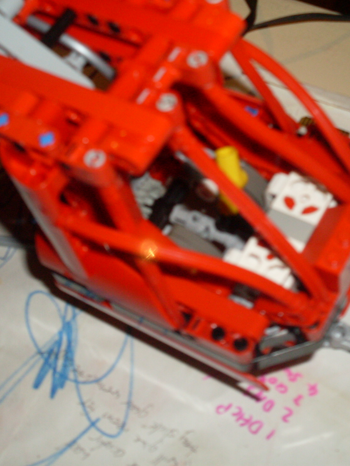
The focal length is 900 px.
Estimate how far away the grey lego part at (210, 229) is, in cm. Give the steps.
Edge pixels: (171, 211), (244, 245)
Physical size ≈ 2.7 cm
Size in pixels = sqrt((244 - 171)^2 + (245 - 211)^2) = 81 px
Distance = focal length * physical size / size in pixels = 900 * 2.7 / 81 = 30.0 cm
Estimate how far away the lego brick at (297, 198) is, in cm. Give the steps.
Edge pixels: (273, 175), (334, 206)
Physical size ≈ 2.3 cm
Size in pixels = sqrt((334 - 273)^2 + (206 - 175)^2) = 68 px
Distance = focal length * physical size / size in pixels = 900 * 2.3 / 68 = 30.4 cm
